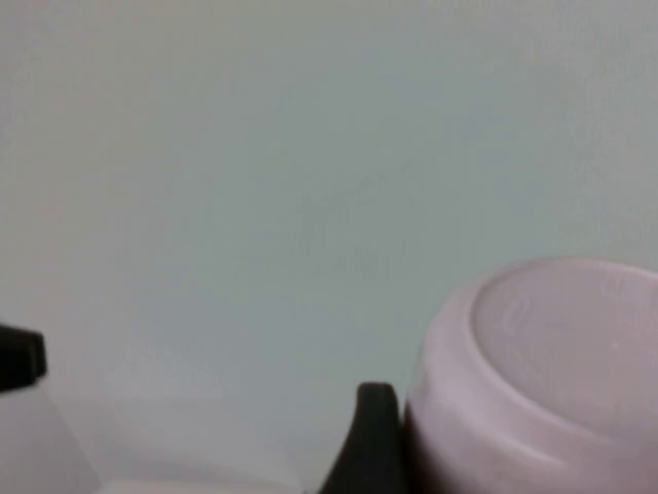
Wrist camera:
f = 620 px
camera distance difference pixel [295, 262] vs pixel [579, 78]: 24.5 centimeters
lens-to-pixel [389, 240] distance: 61.1 centimeters
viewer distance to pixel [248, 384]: 86.4 centimeters
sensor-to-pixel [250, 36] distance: 54.3 centimeters
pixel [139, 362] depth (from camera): 95.8 centimeters
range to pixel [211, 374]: 89.0 centimeters
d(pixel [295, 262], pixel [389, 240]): 12.4 centimeters
